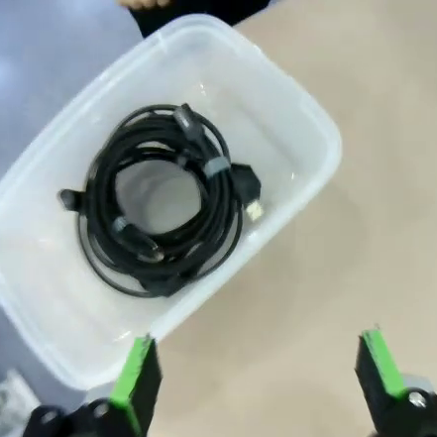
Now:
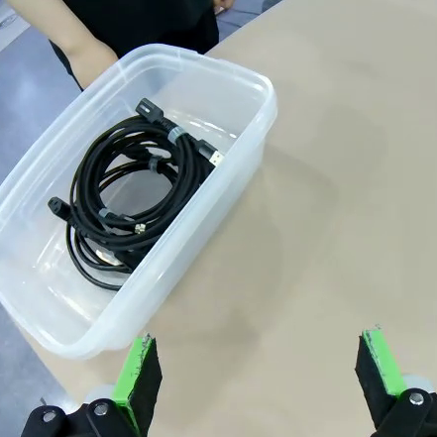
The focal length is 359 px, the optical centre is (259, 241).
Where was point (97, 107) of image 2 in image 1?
[126, 84]
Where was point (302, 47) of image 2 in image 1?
[386, 35]
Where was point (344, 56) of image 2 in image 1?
[428, 65]
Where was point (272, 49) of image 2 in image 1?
[350, 26]
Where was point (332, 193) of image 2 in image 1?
[364, 240]
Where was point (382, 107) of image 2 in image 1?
out of view
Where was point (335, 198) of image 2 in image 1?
[365, 247]
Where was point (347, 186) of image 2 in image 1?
[381, 236]
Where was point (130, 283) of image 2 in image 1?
hidden
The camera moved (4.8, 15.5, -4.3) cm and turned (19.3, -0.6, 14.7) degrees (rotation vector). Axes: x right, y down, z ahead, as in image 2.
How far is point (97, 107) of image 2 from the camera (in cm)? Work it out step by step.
Match in image 1: (126, 84)
Lens distortion: too large to triangulate
Estimated depth ≈ 38.0 cm
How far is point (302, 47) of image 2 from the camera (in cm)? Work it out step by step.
Match in image 1: (386, 35)
Lens distortion: too large to triangulate
Estimated depth ≈ 52.7 cm
